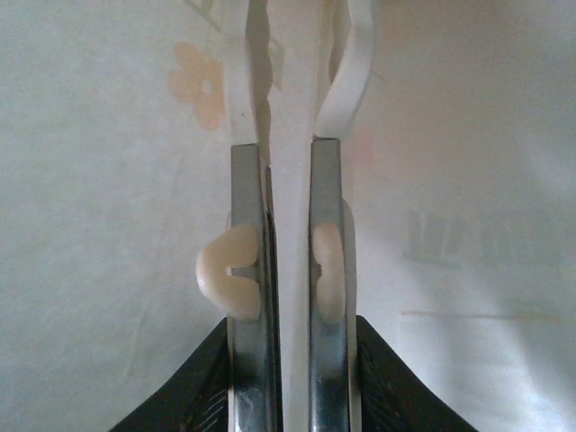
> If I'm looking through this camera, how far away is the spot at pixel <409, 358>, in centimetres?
15.2cm.
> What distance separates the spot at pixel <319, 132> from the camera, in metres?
0.085m.
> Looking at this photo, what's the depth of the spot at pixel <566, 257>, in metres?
0.117m.
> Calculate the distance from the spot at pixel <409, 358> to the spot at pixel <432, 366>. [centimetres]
1.0cm.
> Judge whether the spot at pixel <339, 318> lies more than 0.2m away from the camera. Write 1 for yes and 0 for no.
0
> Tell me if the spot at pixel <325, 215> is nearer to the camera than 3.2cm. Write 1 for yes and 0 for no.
0
